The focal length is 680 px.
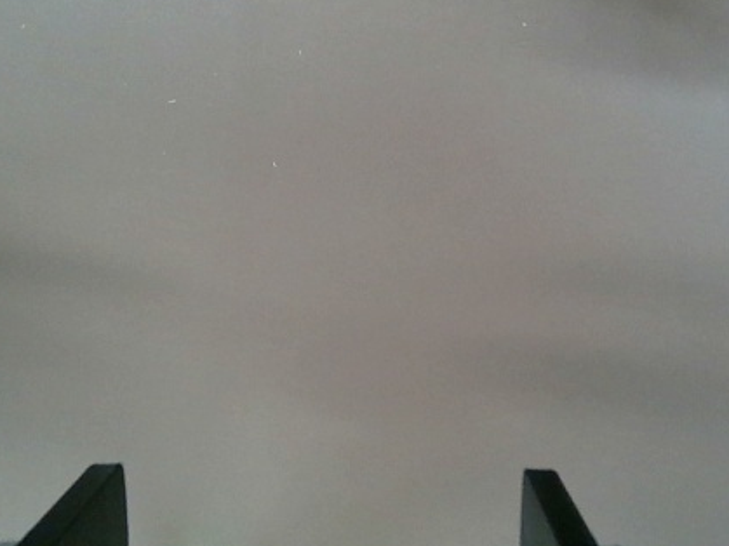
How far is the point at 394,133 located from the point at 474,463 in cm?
31.1

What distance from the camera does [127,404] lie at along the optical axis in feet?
2.072

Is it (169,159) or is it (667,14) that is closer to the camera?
(667,14)

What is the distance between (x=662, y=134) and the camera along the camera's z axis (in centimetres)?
52.7

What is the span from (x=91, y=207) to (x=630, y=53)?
45.9 centimetres

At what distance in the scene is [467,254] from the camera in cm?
56.7

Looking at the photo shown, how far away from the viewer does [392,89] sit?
1.737 ft

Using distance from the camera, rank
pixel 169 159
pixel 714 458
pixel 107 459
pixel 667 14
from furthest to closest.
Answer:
pixel 107 459 → pixel 714 458 → pixel 169 159 → pixel 667 14

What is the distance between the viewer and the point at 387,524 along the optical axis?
0.653 m

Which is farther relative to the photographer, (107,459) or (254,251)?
(107,459)

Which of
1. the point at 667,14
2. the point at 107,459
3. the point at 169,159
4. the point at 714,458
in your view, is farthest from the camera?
the point at 107,459

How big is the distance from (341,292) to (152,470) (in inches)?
10.20

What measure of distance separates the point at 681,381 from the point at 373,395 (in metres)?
0.272

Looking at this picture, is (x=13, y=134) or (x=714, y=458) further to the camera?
(x=714, y=458)

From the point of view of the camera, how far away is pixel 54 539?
0.397ft

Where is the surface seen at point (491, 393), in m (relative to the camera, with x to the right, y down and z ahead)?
(0.113, 0.107, 0.604)

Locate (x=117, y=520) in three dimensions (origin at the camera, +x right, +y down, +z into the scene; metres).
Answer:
(-0.054, 0.054, 0.149)

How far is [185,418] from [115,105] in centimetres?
28.7

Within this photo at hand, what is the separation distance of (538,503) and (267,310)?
0.476 metres

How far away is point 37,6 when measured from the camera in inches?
20.74

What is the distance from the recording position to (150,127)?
1.807 feet

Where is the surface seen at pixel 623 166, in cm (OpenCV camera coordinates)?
(20.9, -8.7, 53.6)

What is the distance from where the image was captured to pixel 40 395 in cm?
63.5
